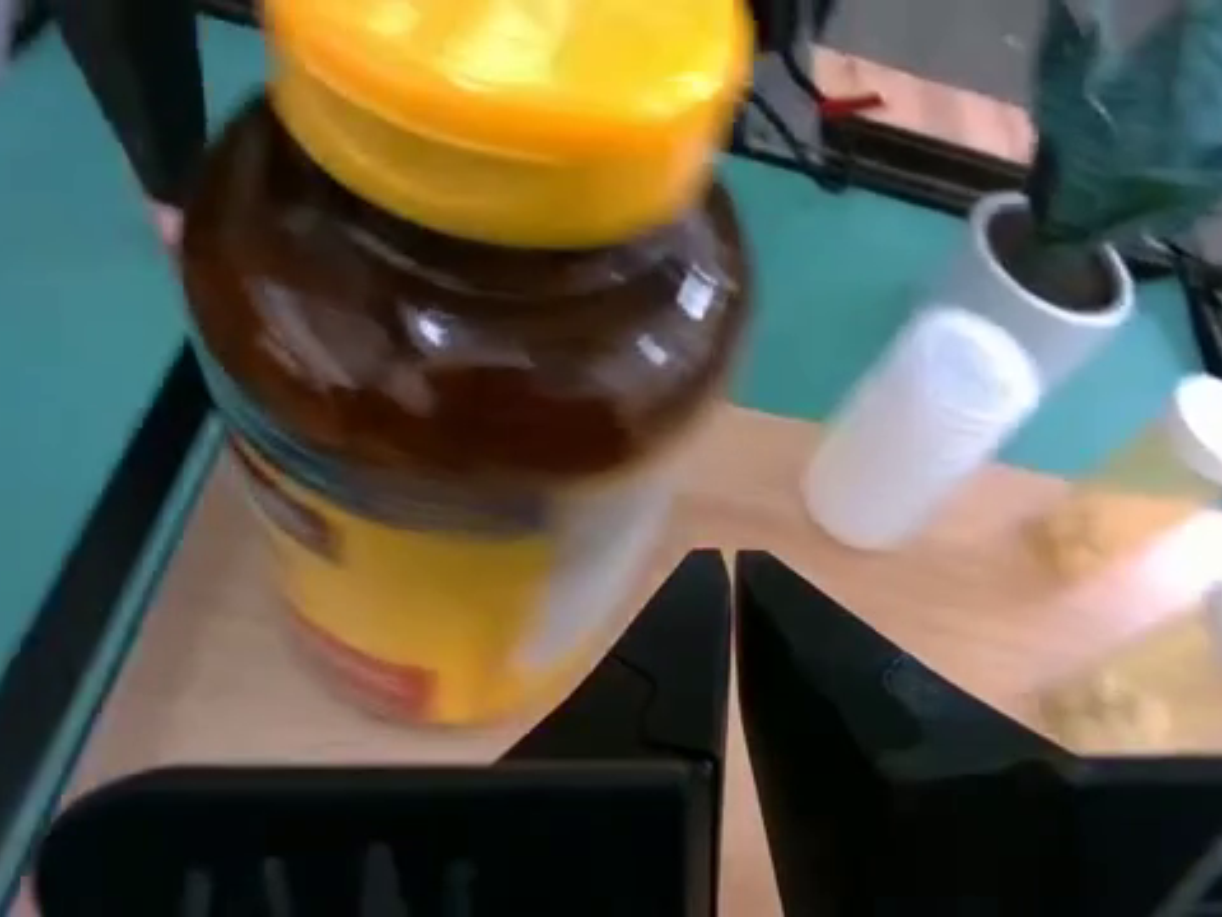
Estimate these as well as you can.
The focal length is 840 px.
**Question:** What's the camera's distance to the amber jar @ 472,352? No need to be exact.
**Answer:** Close to 4 inches.

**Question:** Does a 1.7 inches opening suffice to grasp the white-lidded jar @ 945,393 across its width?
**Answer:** Yes

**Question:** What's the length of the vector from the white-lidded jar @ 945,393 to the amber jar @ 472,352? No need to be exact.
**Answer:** They're about 4 inches apart.

